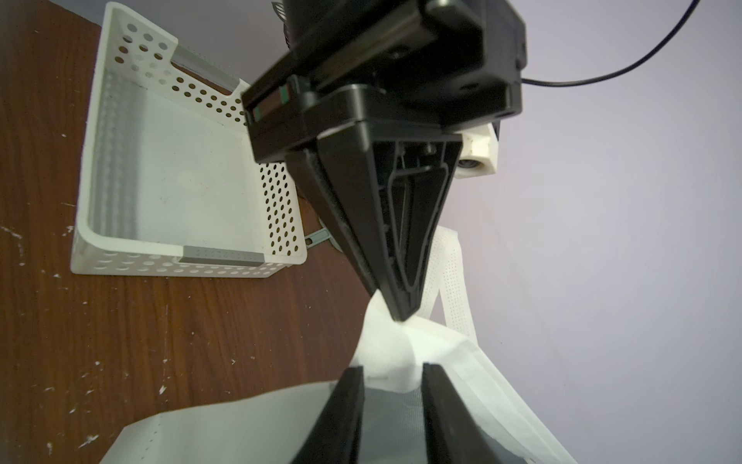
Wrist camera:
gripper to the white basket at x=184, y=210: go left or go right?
Left
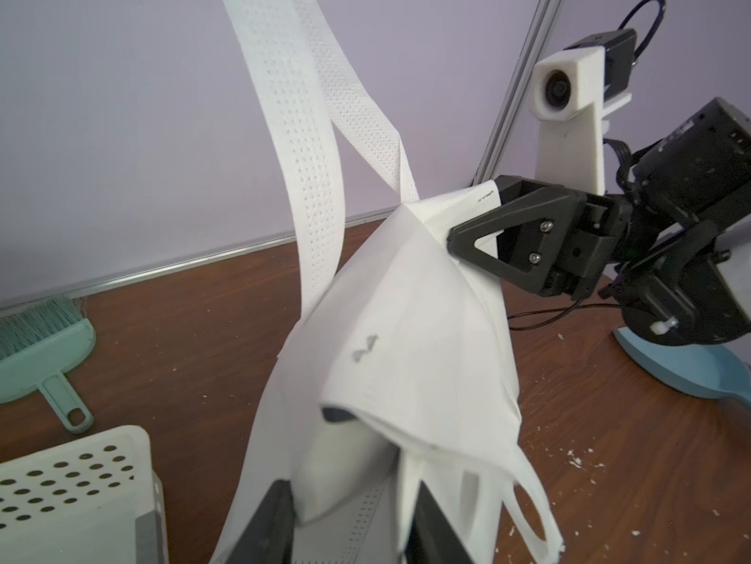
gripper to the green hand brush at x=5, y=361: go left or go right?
Left
